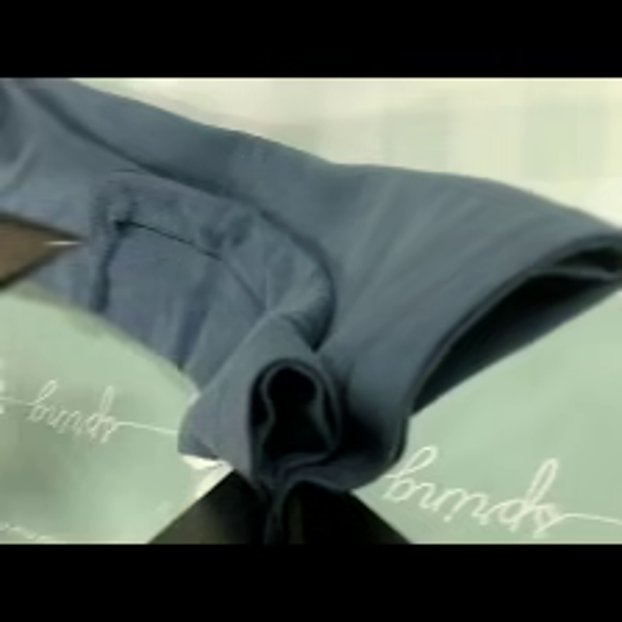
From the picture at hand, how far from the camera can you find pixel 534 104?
33.3cm

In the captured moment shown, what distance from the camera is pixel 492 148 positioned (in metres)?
0.345

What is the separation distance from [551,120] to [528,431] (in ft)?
0.535

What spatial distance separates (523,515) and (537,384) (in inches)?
2.81

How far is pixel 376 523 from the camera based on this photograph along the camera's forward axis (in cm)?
14.3

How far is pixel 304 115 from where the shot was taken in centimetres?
39.7

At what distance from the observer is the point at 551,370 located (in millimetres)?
335

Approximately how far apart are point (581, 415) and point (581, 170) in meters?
0.125

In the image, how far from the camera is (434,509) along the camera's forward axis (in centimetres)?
36.7

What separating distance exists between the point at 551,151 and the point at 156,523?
32.8 centimetres

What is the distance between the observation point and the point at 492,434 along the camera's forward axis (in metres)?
0.352

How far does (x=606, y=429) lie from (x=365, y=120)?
217 mm

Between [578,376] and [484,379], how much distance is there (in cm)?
4.7

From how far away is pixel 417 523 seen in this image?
0.371 meters

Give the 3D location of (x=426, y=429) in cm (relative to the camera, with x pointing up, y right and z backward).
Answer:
(-4.8, 9.1, -36.9)

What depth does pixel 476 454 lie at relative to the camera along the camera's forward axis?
1.169 feet

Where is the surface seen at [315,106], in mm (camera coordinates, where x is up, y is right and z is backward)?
(147, 28, -393)

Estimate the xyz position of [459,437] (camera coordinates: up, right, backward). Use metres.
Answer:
(-0.052, 0.107, -0.361)
